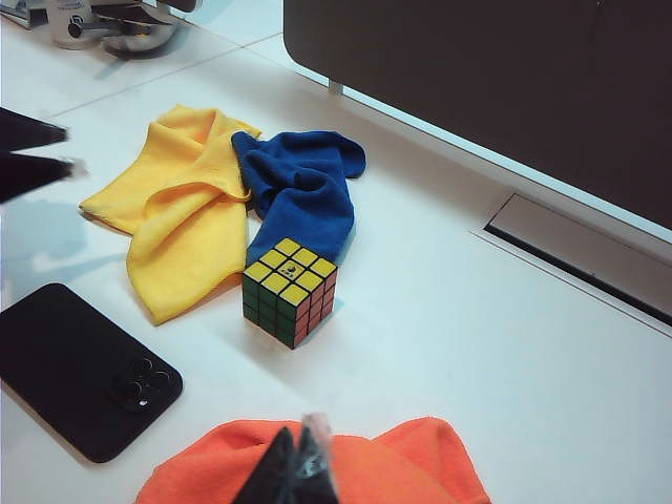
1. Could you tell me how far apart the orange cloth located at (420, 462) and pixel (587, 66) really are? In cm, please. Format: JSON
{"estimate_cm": 43.5}
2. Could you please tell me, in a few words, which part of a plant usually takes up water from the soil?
The roots
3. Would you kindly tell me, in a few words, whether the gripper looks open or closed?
Open, with its fingers apart
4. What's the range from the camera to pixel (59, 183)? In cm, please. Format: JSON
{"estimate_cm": 52.0}
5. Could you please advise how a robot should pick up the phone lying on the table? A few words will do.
Gently, by its edges
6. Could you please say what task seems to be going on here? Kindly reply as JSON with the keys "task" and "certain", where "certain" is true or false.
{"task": "picking up or moving items on a table", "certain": false}
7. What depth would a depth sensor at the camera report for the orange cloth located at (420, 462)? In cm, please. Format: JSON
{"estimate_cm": 32.0}
